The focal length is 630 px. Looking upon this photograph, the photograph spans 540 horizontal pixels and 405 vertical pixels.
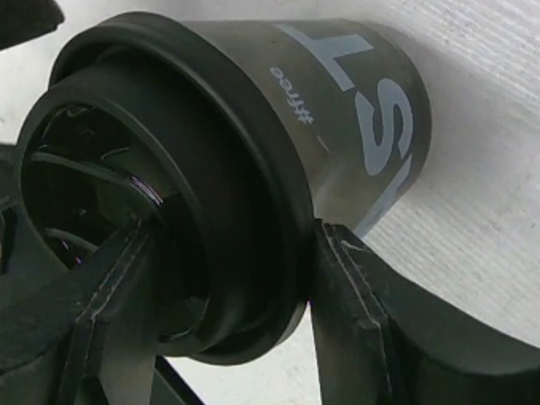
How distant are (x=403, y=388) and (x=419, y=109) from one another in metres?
0.128

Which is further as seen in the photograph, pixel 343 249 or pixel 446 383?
pixel 343 249

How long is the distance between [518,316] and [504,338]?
13.7cm

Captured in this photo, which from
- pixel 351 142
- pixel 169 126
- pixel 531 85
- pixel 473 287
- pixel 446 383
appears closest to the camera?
pixel 446 383

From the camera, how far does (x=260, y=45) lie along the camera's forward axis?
0.147m

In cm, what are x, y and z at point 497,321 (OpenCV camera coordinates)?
(7.5, 3.9, 21.7)

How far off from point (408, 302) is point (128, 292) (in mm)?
45

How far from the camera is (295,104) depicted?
0.465ft

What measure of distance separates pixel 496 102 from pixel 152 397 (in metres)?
0.288

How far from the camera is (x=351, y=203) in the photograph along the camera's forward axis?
6.40 inches

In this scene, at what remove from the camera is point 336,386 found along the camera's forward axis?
0.384ft

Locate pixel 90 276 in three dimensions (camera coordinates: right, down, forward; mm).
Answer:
(-30, 12, 104)

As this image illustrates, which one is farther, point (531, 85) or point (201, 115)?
point (531, 85)

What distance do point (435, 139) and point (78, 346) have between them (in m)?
0.154

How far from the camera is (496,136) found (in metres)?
0.194

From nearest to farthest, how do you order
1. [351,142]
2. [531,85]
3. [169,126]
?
[169,126], [351,142], [531,85]

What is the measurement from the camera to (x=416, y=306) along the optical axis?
9.6cm

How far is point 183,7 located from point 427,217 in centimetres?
13.4

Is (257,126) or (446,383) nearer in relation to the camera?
(446,383)

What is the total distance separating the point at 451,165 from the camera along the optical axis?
20.7 centimetres

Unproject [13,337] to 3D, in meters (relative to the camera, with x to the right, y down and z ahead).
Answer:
(-0.032, 0.017, 0.079)

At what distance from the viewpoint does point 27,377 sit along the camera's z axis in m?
0.061

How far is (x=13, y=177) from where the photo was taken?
159 millimetres
